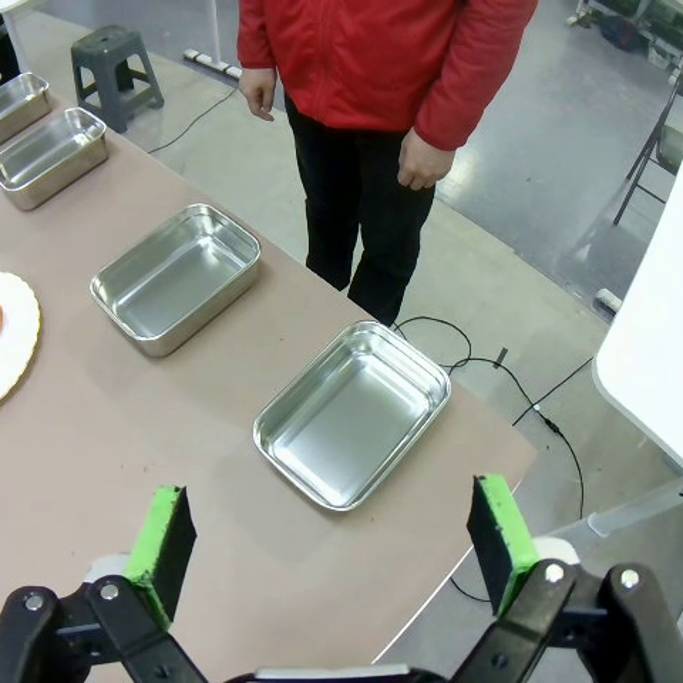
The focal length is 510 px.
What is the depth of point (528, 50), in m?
2.670
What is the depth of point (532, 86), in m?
2.441
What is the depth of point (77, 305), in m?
0.610
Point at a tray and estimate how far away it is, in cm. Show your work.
Location: (349, 419)
Opposite edges: (308, 367), (400, 459)
Apparent size = √((400 − 308)² + (459 − 367)²) = 130 px
Physical size ≈ 13.0 cm
Depth = focal length × physical size ÷ apparent size = 510 × 13.0 ÷ 130 = 51.0 cm
